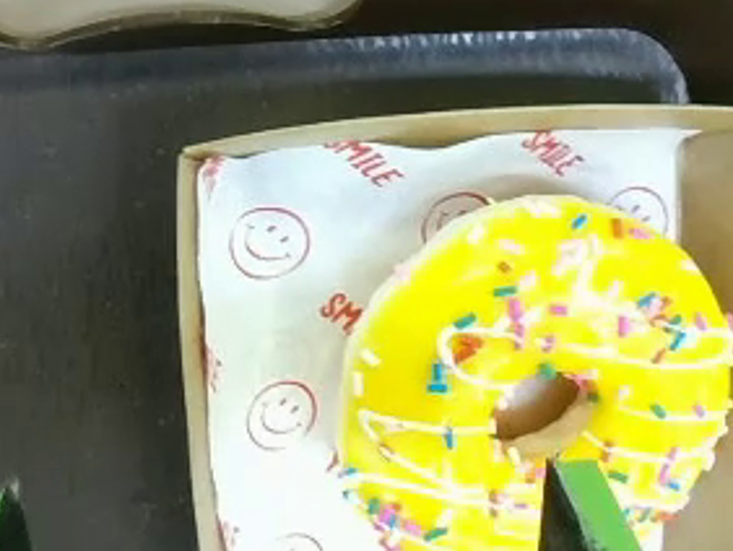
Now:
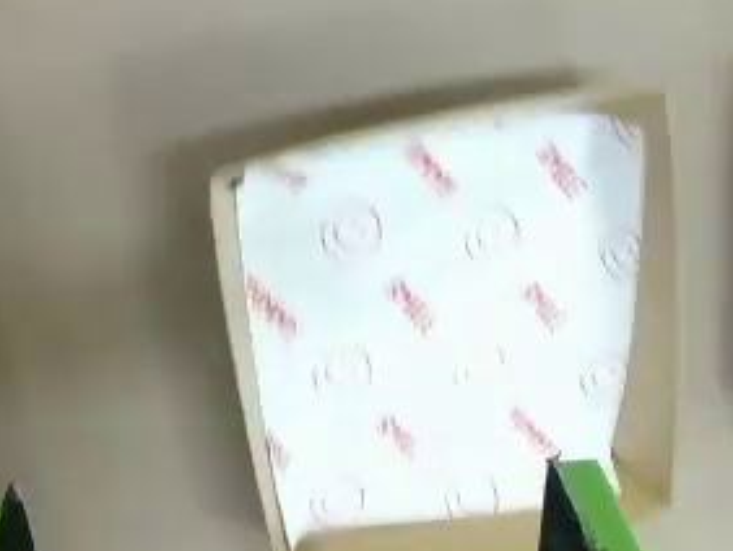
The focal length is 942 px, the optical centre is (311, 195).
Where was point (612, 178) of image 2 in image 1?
out of view
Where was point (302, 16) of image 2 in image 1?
out of view
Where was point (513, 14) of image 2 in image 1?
out of view
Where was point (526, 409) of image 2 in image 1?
out of view
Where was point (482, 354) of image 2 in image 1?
out of view
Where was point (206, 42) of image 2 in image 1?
out of view
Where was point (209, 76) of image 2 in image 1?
out of view
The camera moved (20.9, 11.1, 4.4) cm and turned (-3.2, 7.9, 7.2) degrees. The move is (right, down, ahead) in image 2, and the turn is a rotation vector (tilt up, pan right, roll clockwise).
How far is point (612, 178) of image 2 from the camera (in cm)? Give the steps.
In image 1: out of view, so can't triangulate
Estimated depth ≈ 28.0 cm
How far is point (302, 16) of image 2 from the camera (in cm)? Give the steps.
In image 1: out of view, so can't triangulate
Estimated depth ≈ 25.7 cm
